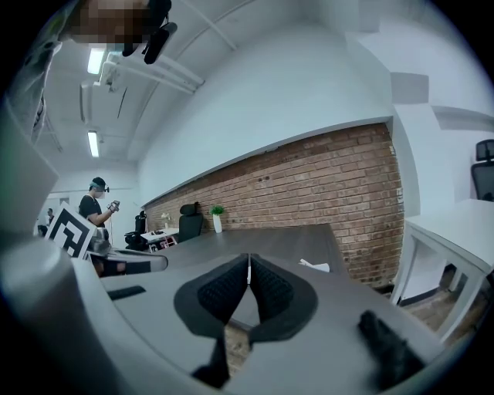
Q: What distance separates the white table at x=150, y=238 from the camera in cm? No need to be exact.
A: 135
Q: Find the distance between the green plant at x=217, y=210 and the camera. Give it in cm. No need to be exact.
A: 119
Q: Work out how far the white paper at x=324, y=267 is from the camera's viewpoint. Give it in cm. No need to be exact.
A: 30
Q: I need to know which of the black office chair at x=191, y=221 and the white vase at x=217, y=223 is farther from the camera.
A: black office chair
